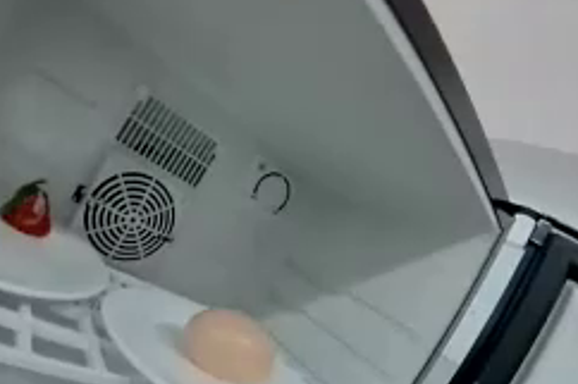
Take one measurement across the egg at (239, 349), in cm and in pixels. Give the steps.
True span ≈ 5.6 cm
Edge pixels: (184, 327), (273, 363)
Span in the image = √((273 − 184)² + (363 − 327)²) = 96 px
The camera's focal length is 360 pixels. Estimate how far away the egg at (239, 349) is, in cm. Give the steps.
Distance = focal length × true span ÷ span in the image = 360 × 5.6 ÷ 96 = 21.0 cm
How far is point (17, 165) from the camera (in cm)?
23.8
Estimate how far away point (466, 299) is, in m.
0.264
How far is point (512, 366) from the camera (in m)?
0.222
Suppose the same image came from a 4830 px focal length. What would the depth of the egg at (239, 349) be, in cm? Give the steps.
Distance = focal length × true span ÷ span in the image = 4830 × 5.6 ÷ 96 = 281.8 cm
